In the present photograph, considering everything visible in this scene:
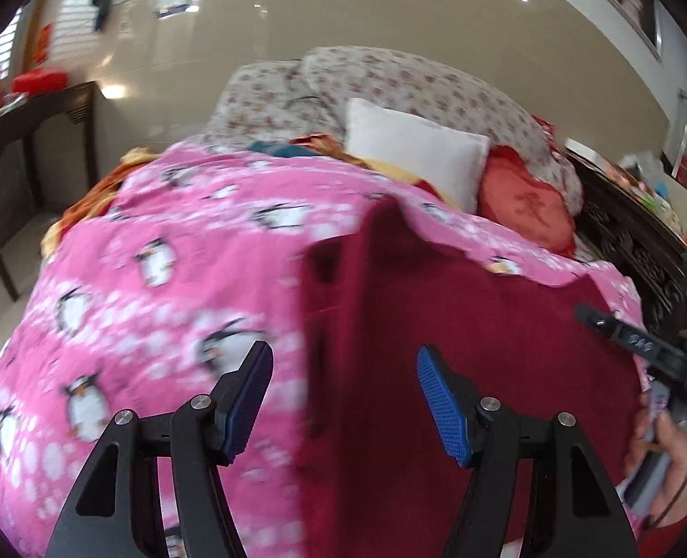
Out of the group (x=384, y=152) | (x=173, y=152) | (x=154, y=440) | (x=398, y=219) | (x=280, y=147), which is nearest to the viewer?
(x=154, y=440)

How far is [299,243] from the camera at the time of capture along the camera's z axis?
21.8 centimetres

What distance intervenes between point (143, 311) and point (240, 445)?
16.4 centimetres

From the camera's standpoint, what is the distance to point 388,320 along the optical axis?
6.21 inches

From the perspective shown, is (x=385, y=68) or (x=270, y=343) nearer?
(x=270, y=343)

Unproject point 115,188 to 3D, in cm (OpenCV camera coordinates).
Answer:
(-43.4, -17.4, 38.3)

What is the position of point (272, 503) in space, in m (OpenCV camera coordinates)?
(-0.042, 0.131, 0.122)

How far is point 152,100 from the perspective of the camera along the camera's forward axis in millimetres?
841

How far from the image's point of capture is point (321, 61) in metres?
0.642

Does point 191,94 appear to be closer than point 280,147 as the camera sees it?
No

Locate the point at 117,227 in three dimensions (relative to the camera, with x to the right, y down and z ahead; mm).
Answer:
(-228, -52, 213)

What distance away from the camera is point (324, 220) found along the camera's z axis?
0.810 ft

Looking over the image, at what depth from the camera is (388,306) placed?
0.535 feet

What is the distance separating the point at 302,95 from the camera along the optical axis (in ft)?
2.186

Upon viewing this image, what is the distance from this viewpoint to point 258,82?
640 millimetres

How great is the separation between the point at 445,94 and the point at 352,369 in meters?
0.857

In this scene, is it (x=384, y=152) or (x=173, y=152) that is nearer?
(x=173, y=152)

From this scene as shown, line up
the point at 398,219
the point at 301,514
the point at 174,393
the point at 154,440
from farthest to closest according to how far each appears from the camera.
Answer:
the point at 398,219 > the point at 174,393 > the point at 301,514 > the point at 154,440

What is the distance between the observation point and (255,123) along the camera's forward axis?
0.684 meters

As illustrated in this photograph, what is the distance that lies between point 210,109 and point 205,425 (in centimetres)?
120.0

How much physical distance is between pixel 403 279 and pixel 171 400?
169 millimetres

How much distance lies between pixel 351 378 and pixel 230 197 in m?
0.232

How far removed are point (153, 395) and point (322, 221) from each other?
0.193 m
